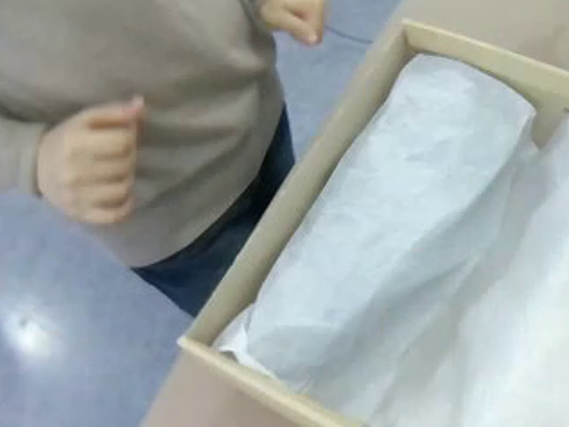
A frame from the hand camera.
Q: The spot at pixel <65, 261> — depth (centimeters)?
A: 189.5
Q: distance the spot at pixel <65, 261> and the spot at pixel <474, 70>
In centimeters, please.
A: 161.0
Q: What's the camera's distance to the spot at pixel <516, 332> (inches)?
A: 15.3
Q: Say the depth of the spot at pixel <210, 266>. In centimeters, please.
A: 82.4
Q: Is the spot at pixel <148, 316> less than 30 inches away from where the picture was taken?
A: no
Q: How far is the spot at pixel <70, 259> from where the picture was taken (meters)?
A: 1.890
